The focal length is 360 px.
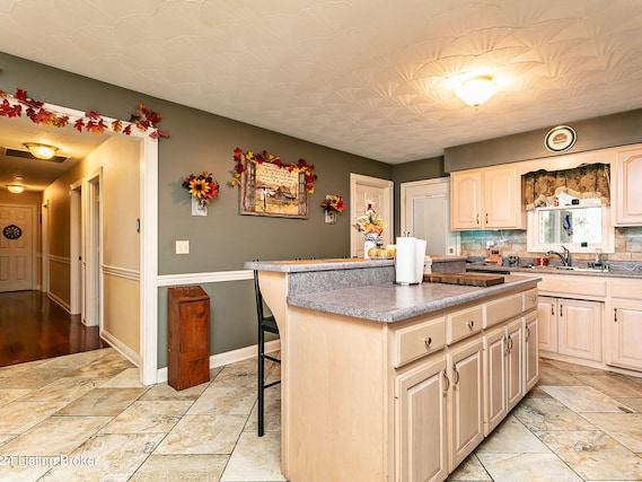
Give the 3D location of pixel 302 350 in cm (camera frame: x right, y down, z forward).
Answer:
(-9, 53, 173)

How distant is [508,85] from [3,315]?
7.58m

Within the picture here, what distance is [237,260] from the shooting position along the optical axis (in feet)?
12.1

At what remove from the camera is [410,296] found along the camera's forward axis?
176 cm

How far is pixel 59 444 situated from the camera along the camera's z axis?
2.17 meters

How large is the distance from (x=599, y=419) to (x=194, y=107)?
13.2 ft

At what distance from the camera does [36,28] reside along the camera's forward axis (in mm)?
2147

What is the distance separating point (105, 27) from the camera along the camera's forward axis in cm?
212

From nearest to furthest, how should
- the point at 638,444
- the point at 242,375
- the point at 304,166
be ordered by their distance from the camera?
the point at 638,444, the point at 242,375, the point at 304,166

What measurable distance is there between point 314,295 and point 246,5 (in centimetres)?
155

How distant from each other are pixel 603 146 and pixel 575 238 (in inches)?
39.5

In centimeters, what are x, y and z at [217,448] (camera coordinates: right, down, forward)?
(-60, 120, 210)

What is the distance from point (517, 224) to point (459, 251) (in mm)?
965

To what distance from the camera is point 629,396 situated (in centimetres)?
267

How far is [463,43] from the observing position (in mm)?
2194

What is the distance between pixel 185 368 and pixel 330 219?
248 cm

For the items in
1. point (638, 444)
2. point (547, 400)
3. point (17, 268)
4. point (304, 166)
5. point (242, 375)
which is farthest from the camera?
point (17, 268)

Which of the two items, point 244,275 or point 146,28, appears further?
point 244,275

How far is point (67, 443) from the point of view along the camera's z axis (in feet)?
7.16

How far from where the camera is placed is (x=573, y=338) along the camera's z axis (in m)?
3.37

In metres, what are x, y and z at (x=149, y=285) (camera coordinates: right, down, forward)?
(-1.45, 0.37, 3.08)

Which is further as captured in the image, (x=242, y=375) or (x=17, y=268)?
(x=17, y=268)

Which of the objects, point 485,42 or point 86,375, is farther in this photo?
point 86,375
